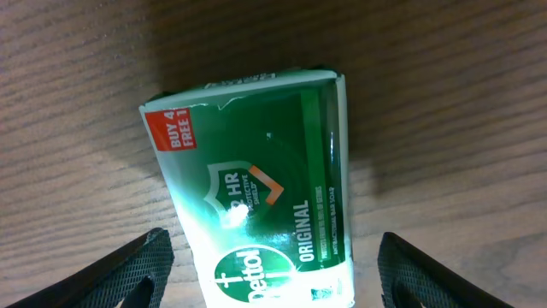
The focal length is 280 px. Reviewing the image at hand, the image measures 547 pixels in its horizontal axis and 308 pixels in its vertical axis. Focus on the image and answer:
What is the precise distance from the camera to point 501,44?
0.296 feet

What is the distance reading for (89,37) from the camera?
0.298 feet

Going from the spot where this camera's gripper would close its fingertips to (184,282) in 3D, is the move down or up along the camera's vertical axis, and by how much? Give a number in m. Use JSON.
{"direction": "down", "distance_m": 0.028}

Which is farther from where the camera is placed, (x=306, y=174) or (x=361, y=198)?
(x=361, y=198)

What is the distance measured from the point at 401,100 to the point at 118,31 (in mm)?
99

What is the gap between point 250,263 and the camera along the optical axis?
0.287ft

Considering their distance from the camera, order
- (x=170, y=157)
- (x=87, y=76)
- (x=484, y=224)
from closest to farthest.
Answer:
(x=170, y=157), (x=87, y=76), (x=484, y=224)

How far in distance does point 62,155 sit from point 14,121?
0.78 inches

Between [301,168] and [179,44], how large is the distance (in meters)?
0.058

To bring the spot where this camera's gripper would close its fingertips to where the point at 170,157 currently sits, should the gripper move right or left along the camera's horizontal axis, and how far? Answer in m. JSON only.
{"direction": "left", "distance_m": 0.027}

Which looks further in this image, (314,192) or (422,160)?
(422,160)

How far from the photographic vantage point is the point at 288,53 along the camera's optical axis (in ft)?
0.302

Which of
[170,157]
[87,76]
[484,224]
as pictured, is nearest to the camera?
[170,157]

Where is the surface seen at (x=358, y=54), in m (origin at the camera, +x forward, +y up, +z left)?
(0.092, 0.033, -0.029)

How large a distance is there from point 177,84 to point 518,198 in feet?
0.465

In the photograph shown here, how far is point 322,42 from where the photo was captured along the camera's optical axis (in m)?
0.091

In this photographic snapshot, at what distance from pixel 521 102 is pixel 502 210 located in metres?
0.047

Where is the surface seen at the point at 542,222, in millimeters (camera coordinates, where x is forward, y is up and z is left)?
(117, -29, -116)

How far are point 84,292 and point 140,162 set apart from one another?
2.36 inches

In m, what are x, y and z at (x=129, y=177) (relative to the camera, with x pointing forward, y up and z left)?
(0.111, -0.010, 0.057)

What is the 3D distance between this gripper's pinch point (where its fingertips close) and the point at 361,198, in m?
0.045

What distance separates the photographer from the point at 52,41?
9.1 cm

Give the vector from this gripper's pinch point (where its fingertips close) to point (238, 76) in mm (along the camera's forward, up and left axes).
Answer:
(0, 61, 11)

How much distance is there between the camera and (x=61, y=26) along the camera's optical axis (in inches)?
3.53

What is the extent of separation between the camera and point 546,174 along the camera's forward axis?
10.9cm

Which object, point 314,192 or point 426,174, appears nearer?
point 314,192

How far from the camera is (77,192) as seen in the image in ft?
0.375
